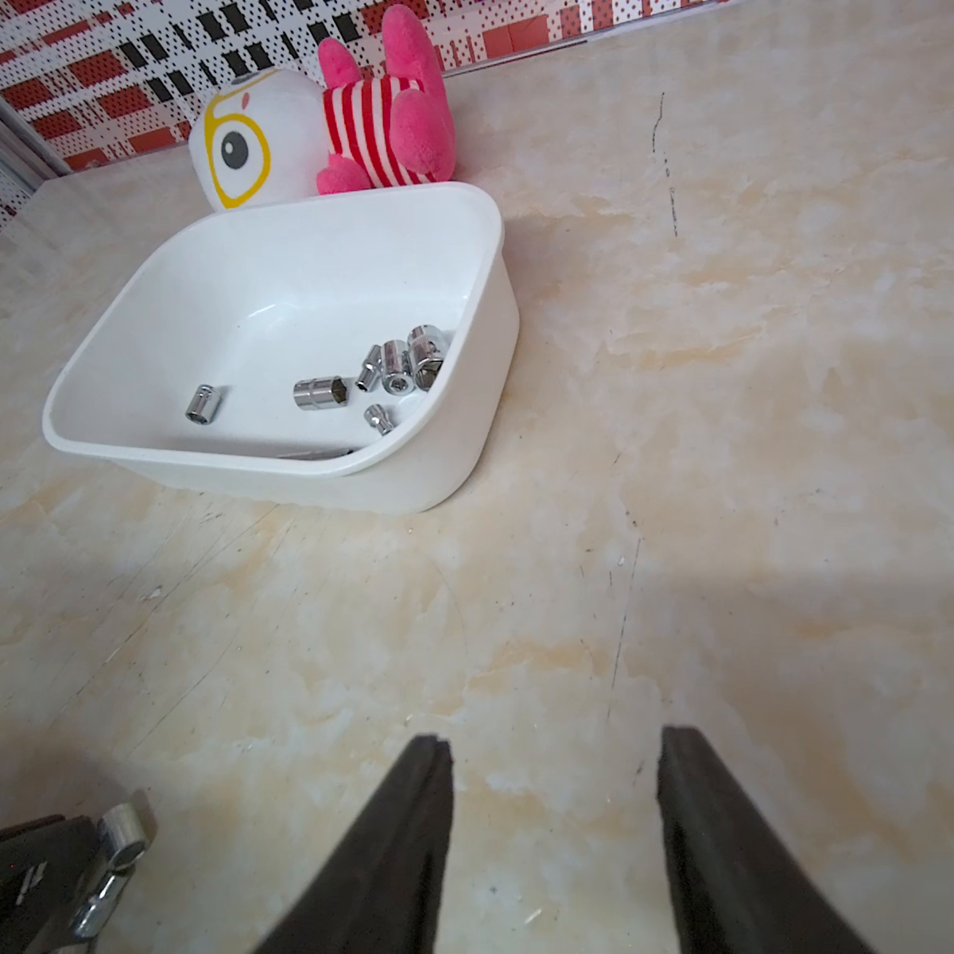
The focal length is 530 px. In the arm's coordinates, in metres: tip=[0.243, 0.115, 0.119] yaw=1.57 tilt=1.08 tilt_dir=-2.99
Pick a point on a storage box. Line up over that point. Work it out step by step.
Storage box: pixel (409, 486)
Where the gripper would land: (635, 818)
Offset right in the image ≈ -0.084 m
Offset up in the image ≈ 0.115 m
Image right, in the arm's axes = (cos(yaw), sin(yaw)) = (cos(1.57), sin(1.57)) = (0.001, 1.000)
Image up, in the arm's axes = (-sin(yaw), cos(yaw)) = (-1.000, 0.001)
Move = offset right · image right + offset up · image up = -0.084 · (0.001, 1.000) + 0.115 · (-1.000, 0.001) = (-0.115, -0.084) m
Goal = tip + move = (0.243, 0.115) + (-0.115, -0.084) = (0.128, 0.031) m
Length of the move = √((-0.115)² + (-0.084)²) = 0.142 m
Lined up to begin with (within 0.02 m)? 0.142 ≥ 0.02, so no
